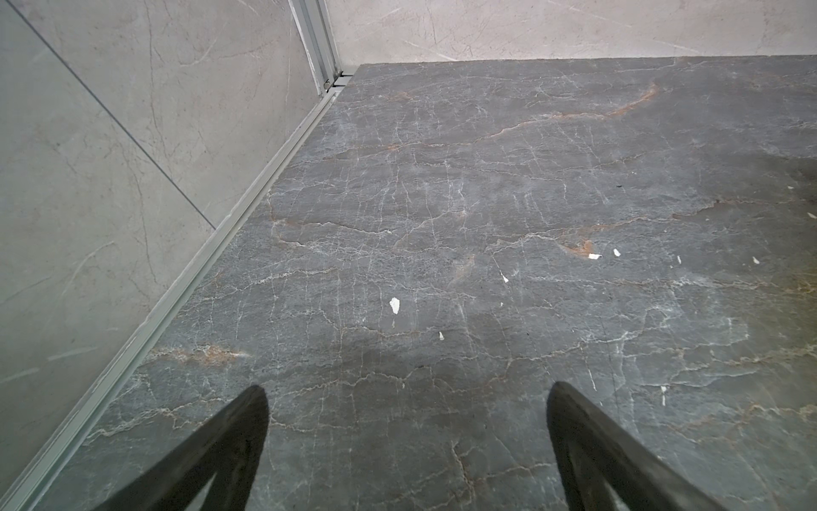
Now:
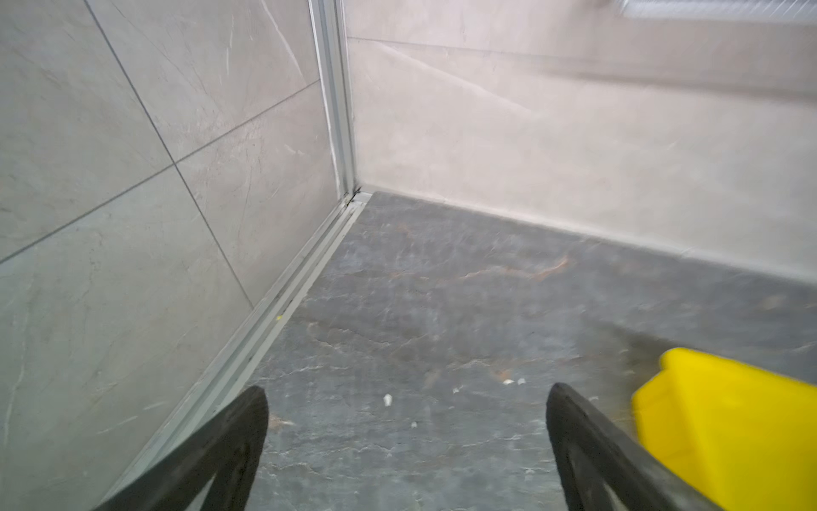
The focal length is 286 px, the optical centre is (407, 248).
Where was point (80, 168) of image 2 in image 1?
out of view
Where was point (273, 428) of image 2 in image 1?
[219, 365]
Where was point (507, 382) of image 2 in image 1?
[591, 258]
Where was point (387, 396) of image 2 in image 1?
[393, 301]
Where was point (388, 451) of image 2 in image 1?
[401, 380]
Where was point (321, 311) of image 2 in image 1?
[293, 206]
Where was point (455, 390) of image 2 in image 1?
[503, 279]
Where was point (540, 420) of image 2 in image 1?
[664, 307]
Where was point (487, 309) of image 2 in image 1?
[540, 166]
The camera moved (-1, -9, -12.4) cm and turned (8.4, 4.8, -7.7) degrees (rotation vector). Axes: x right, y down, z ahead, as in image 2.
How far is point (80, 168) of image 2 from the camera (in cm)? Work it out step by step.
Match in image 1: out of view, so can't triangulate
Depth ≈ 20.9 cm
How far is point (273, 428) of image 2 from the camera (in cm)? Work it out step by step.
Match in image 1: (219, 365)
Lens distortion: small, but non-square pixels can throw off triangulation
Depth ≈ 28.1 cm
